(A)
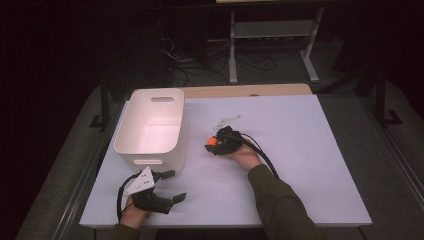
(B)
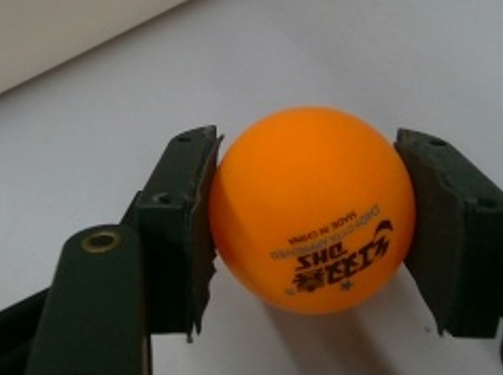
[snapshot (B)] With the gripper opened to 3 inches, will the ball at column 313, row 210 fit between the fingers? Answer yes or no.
Yes.
